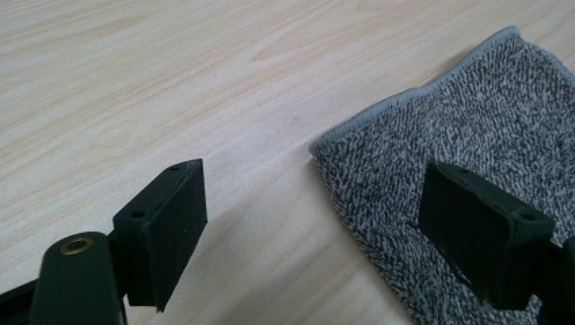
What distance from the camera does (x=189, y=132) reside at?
0.13 meters

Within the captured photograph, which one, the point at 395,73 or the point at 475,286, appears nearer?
the point at 475,286

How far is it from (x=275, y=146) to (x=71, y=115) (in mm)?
93

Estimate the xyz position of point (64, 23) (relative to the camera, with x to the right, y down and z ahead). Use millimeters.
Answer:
(-116, -72, 151)

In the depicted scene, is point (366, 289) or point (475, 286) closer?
point (475, 286)

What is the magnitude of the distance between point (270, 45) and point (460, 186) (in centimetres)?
11.9

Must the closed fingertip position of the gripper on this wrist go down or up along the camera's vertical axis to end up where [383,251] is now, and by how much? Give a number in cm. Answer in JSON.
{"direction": "down", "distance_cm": 2.7}

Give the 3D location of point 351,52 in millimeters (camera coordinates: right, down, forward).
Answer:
(35, -60, 159)

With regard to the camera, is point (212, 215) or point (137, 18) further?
point (137, 18)

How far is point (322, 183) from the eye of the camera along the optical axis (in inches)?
5.02

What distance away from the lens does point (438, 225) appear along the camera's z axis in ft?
0.28

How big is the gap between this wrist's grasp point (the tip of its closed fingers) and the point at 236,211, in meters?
0.03

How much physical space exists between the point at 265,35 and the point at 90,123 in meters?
0.10

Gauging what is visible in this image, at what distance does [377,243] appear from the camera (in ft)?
0.37

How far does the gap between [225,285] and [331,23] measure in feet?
0.48

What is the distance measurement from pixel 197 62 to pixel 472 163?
134 millimetres

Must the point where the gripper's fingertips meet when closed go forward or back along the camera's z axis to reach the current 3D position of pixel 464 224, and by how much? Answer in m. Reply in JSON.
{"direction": "back", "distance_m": 0.038}

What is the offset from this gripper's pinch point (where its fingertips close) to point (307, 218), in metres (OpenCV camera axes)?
(-0.002, 0.015, 0.007)

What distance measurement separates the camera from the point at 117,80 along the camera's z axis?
0.460 feet

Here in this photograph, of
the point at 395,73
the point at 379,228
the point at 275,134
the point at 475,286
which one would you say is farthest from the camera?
the point at 395,73

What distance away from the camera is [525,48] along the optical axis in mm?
147

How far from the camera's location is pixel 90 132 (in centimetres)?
12.8

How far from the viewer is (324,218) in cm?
12.1

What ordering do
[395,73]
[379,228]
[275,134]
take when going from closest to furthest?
[379,228]
[275,134]
[395,73]

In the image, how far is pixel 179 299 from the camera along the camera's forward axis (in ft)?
0.34

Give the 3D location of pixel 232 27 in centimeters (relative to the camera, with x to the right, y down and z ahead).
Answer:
(-3.0, -7.4, 15.9)

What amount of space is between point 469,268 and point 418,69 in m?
0.12
